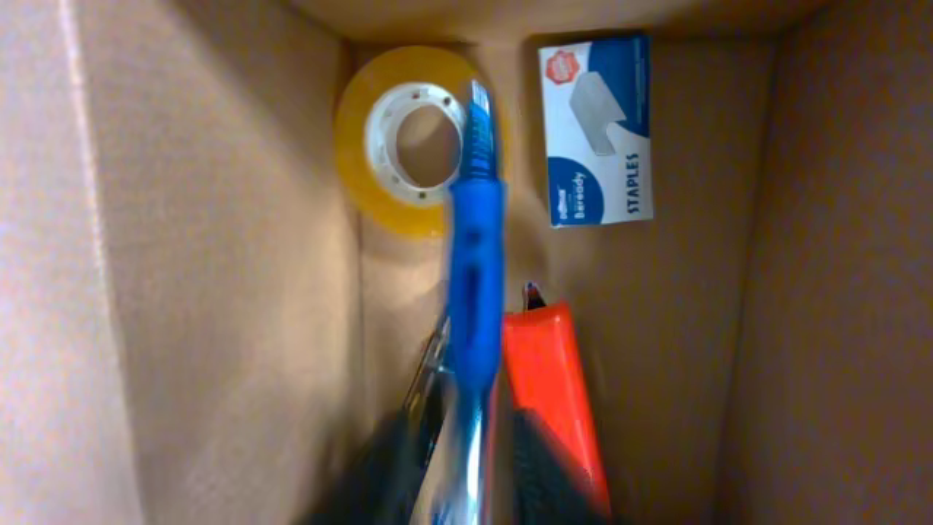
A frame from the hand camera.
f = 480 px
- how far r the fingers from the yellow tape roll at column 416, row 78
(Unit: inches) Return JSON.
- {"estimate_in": 4.0}
